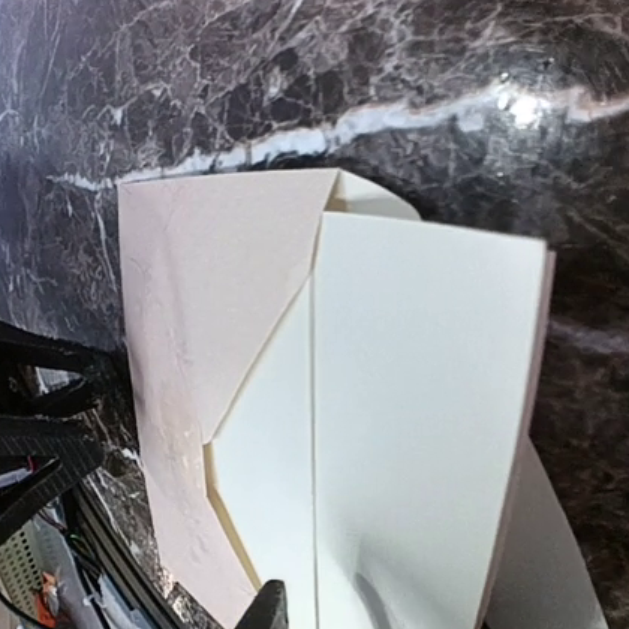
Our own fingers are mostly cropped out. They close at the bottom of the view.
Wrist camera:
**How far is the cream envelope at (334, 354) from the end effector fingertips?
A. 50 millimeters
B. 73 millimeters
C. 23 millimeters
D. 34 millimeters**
A.

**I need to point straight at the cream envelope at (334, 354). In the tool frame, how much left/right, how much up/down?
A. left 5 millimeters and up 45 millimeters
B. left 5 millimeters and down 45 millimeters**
A.

